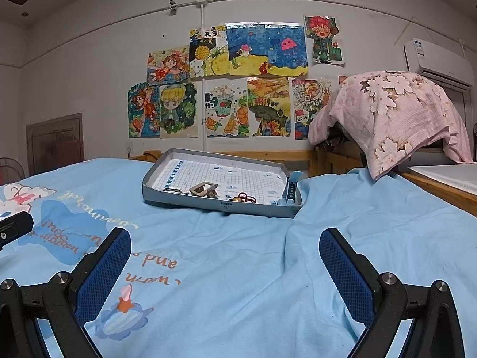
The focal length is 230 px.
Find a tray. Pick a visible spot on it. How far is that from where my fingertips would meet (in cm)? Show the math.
Where the fingertips would meet: pixel (224, 227), depth ≈ 12.9 cm
Tray: pixel (221, 206), depth ≈ 45.7 cm
Forward = object depth − fingertip depth = 45.7 − 12.9 = 32.8 cm
Right of the fingertips ≈ -0.4 cm
Down from the fingertips ≈ 4.7 cm
Total distance = √(forward² + right² + down²) = √(32.8² + (-0.4)² + 4.7²) = 33.1 cm
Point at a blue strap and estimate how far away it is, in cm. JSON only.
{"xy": [291, 191], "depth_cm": 46.7}
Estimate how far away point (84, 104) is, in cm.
150.3
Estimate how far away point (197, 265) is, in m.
0.281
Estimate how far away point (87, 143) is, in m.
1.544
